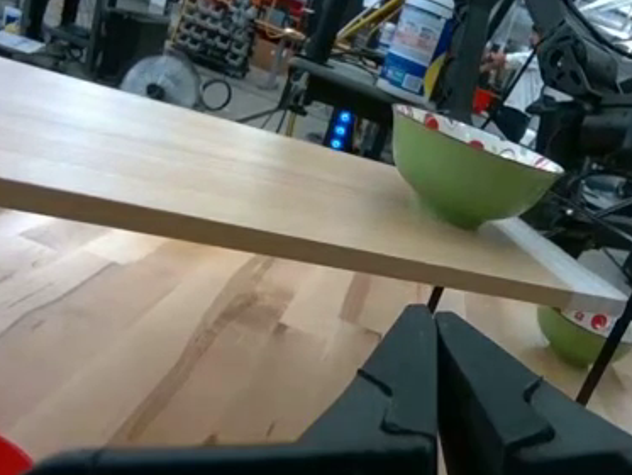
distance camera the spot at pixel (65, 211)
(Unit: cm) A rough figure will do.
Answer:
23 cm.
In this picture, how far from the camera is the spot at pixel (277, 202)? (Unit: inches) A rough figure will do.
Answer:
Approximately 12 in.
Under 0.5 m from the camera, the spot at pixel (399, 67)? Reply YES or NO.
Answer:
NO
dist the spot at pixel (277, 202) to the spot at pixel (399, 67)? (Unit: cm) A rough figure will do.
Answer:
Approximately 92 cm.
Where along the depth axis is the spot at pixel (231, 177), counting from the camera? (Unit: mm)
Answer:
The camera is 307 mm from the spot at pixel (231, 177).
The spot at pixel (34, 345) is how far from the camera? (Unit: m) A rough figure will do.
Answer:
Close to 0.37 m.
